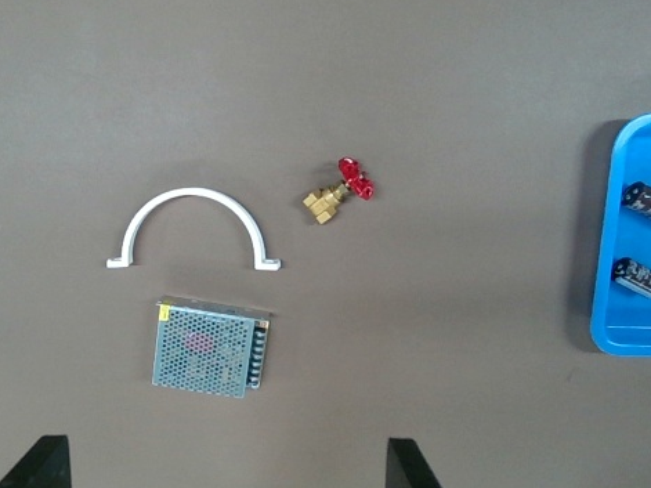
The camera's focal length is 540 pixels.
Query: Which side of the red-handled brass valve at x=322, y=202 is its far side from the gripper, left or right, as the camera sees it?
(A) left (B) right
Result: B
Query: With respect to the red-handled brass valve at x=322, y=202, does a leftward slide of the gripper in the camera image move it away from it or toward it?
(A) toward it (B) away from it
Result: B
